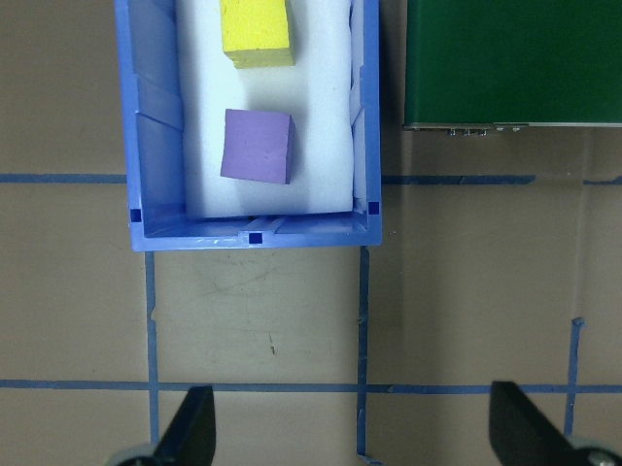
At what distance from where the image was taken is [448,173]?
483 millimetres

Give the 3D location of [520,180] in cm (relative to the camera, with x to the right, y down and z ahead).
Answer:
(22.1, -5.7, 48.3)

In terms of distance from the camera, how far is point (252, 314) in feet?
1.659

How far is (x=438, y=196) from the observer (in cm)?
48.6

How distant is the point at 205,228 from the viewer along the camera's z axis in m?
0.412

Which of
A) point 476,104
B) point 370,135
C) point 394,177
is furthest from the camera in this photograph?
point 394,177

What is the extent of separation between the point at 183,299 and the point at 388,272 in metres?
0.231

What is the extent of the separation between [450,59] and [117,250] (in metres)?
0.397

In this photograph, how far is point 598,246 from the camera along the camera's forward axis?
1.604 feet

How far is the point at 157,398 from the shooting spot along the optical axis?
0.520m

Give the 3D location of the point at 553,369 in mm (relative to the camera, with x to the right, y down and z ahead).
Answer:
(269, 154, 506)

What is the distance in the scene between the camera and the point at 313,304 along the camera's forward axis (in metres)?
0.503

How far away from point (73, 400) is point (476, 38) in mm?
577

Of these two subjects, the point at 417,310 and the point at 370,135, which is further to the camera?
the point at 417,310

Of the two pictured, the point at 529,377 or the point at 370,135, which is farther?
the point at 529,377

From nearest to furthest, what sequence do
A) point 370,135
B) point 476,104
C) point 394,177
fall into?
point 370,135
point 476,104
point 394,177

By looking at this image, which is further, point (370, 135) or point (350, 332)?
point (350, 332)

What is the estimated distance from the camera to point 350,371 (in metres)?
0.511

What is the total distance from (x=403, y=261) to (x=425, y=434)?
8.04 inches

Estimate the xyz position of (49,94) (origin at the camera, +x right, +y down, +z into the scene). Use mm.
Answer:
(-286, -150, 483)

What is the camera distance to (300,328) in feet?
1.662

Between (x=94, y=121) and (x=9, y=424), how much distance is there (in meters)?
0.371

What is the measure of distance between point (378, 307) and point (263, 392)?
0.541ft
